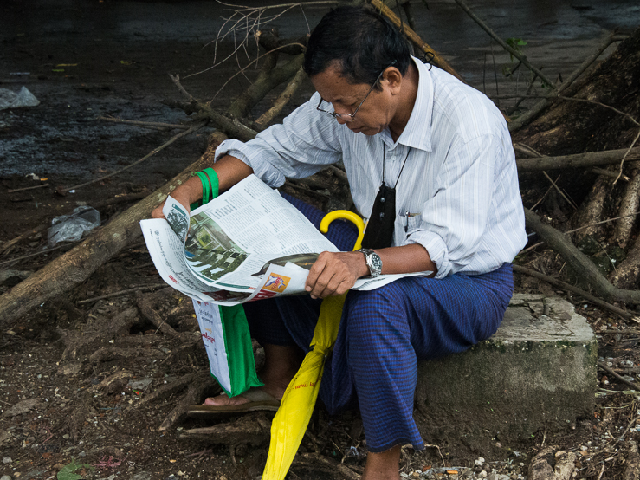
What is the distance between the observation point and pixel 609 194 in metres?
3.37

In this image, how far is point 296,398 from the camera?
215 centimetres

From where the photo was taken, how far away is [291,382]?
85.8 inches

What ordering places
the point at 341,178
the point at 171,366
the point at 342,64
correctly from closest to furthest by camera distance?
the point at 342,64 < the point at 171,366 < the point at 341,178

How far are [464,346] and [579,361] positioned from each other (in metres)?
0.37

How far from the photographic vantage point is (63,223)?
376 cm

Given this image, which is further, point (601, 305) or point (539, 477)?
point (601, 305)

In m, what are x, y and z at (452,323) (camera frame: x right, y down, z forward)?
(0.36, 0.22, 2.09)

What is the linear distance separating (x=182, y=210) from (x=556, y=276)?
1.72 metres

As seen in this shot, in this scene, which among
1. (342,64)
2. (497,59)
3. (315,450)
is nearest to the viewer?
(342,64)

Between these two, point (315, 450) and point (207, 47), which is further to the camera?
point (207, 47)

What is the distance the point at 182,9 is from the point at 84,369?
20.1 feet

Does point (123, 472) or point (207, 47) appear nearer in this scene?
point (123, 472)

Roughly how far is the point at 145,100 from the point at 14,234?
2.14 meters

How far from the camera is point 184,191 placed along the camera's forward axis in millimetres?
2311

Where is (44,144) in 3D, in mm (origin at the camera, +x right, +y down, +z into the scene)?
(-1778, -618, 4977)

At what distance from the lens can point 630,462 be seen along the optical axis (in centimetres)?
223

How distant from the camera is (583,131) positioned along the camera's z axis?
358cm

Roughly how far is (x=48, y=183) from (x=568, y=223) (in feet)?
9.37

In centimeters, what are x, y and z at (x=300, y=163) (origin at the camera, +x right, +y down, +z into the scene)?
(-6, -25, 249)

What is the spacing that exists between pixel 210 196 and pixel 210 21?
581cm

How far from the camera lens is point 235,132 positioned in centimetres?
323

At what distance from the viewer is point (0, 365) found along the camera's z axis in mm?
2828
